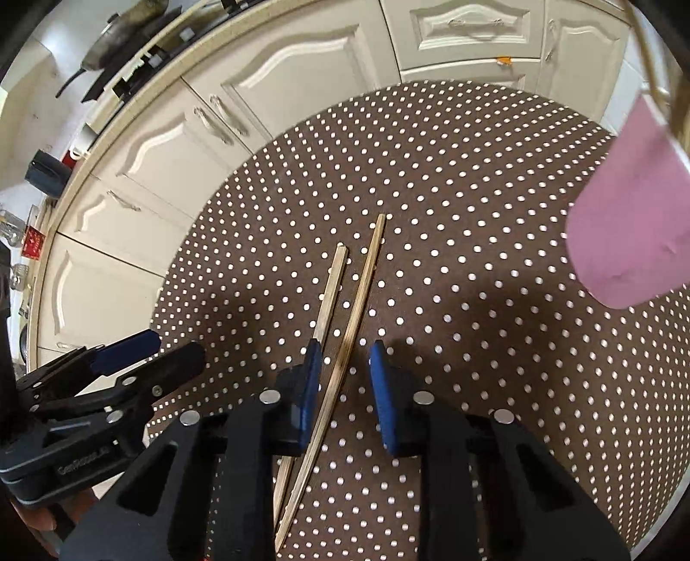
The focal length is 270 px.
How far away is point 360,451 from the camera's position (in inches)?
5.00

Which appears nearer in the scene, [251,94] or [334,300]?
[334,300]

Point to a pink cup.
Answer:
(625, 224)

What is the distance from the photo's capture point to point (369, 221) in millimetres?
163

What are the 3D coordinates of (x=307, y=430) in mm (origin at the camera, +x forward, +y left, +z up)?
(70, 11, -44)

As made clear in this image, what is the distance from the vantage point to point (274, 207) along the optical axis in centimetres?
19.3

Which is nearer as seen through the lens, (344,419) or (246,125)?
(344,419)

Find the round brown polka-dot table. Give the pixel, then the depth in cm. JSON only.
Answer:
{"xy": [453, 181], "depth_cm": 15.3}

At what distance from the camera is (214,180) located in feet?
2.101

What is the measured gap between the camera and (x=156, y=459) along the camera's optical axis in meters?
0.045

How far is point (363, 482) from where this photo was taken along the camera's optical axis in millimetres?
120

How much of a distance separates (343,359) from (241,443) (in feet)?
0.294

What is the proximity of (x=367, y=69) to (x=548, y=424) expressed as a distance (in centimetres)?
61.4

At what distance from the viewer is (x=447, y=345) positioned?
0.130 m

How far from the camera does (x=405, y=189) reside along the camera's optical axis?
0.161 meters

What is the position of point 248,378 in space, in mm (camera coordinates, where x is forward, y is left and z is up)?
(162, 64, -65)

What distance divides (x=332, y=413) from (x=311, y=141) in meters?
0.203

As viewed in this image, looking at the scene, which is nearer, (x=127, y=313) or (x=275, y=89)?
(x=275, y=89)

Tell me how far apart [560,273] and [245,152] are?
26.67 inches
